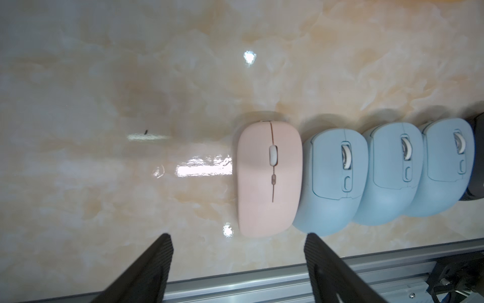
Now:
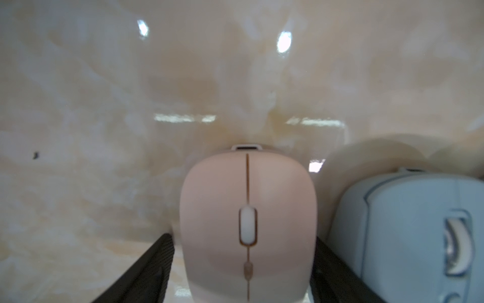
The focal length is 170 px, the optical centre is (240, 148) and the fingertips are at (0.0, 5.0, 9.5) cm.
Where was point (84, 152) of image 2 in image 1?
[177, 127]
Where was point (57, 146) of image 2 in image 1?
[162, 124]
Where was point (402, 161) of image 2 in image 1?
[331, 126]
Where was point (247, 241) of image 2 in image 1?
[273, 163]
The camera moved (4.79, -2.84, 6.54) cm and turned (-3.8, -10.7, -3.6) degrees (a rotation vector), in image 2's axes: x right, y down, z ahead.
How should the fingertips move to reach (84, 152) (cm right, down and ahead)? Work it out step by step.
In image 1: (177, 127)
Lens distortion: small
Corrected for the turn = (177, 127) rotated by (3.8, 10.7, 3.6) degrees = (212, 114)
Shift in x = 212 - 84 = 128 px
Pixels from centre = 212 - 240 = -28 px
Depth = (focal length · move right - pixels from centre · move ahead) / shift = (170 · 4.79 - (-28) · 6.54) / 128 = (814.3 - (-183.12)) / 128 = 997.42 / 128 = 7.8 cm
Right of the camera = (x - centre x) · depth / focal length = (84 - 240) · 7.8 / 170 = -7.2 cm
Down from the camera = (y - centre y) · depth / focal length = (152 - 148) · 7.8 / 170 = 0.2 cm
Offset = (right, down, depth) - fingertips = (-7.2, 0.2, 7.8) - (0.0, 5.0, 9.5) = (-7.2, -4.8, -1.7) cm
Is that point where the fingertips would close? no
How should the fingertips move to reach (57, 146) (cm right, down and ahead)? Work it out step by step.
In image 1: (162, 124)
Lens distortion: small
Corrected for the turn = (162, 124) rotated by (3.8, 10.7, 3.6) degrees = (199, 111)
Shift in x = 199 - 57 = 142 px
Pixels from centre = 199 - 240 = -41 px
Depth = (focal length · move right - pixels from centre · move ahead) / shift = (170 · 4.79 - (-41) · 6.54) / 142 = (814.3 - (-268.14)) / 142 = 1082.44 / 142 = 7.6 cm
Right of the camera = (x - centre x) · depth / focal length = (57 - 240) · 7.6 / 170 = -8.2 cm
Down from the camera = (y - centre y) · depth / focal length = (146 - 148) · 7.6 / 170 = -0.1 cm
Offset = (right, down, depth) - fingertips = (-8.2, -0.1, 7.6) - (0.0, 5.0, 9.5) = (-8.2, -5.1, -1.9) cm
Is that point where the fingertips would close? no
